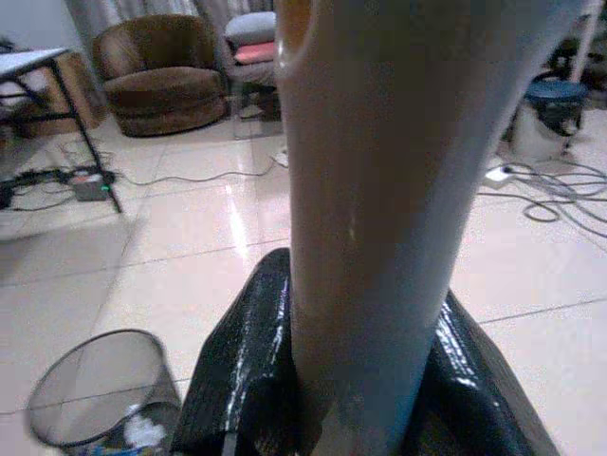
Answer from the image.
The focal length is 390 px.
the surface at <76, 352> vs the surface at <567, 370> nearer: surface at <76, 352>
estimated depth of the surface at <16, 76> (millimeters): 1081
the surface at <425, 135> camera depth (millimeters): 59
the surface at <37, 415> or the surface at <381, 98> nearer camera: surface at <381, 98>
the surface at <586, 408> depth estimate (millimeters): 812
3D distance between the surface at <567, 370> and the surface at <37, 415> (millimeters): 1082
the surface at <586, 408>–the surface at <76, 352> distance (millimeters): 1035
